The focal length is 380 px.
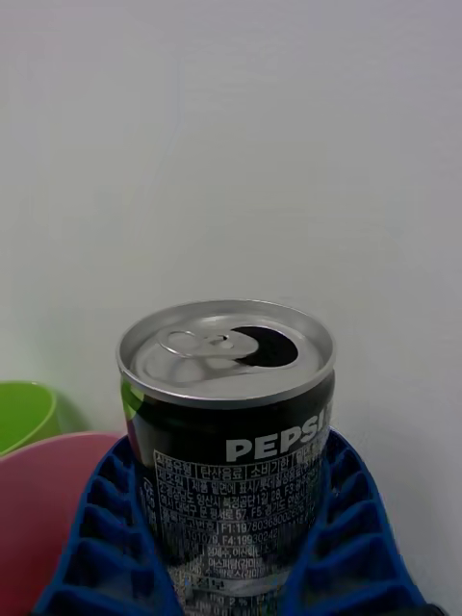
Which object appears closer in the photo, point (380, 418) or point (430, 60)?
point (430, 60)

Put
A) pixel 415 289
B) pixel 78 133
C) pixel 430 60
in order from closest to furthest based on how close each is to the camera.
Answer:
pixel 430 60 < pixel 415 289 < pixel 78 133

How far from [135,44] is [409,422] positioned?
0.358 metres

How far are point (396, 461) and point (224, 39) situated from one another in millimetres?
351

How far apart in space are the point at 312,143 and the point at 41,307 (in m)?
0.313

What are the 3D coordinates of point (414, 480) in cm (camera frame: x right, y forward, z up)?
(15.9, 31.7, -14.4)

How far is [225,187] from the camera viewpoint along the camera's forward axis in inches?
11.27

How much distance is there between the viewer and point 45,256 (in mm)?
371

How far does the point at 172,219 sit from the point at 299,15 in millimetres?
162

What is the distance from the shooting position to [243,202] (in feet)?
0.936

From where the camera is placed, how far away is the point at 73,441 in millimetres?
325

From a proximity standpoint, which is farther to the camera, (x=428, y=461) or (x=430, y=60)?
(x=428, y=461)

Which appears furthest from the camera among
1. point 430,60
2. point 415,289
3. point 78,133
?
point 78,133

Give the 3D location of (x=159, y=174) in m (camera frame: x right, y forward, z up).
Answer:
(-0.054, 0.302, 0.109)

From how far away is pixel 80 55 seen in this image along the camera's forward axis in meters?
0.294

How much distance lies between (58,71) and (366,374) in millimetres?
350

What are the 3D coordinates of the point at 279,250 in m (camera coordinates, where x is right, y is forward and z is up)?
(0.040, 0.287, 0.046)

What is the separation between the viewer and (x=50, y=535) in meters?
0.336

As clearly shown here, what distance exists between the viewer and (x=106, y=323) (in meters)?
0.366

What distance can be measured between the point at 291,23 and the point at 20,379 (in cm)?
46.7

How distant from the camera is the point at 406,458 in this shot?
313 mm

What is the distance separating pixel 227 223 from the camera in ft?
0.966
